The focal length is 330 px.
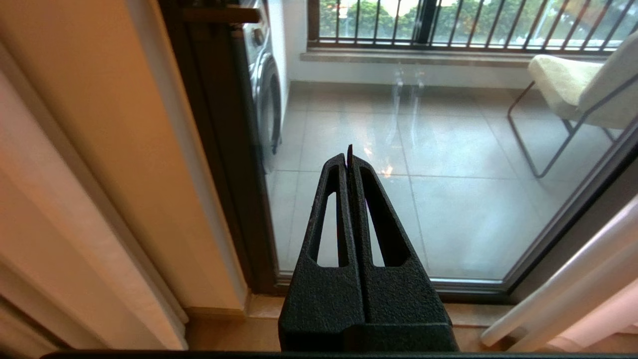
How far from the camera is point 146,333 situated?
3.251ft

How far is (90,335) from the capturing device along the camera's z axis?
0.953 metres

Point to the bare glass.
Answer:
(448, 199)

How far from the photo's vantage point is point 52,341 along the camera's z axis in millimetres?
901

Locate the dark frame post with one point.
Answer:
[219,150]

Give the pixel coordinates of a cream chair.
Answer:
(573,85)

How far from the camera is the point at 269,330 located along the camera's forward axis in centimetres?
114.1
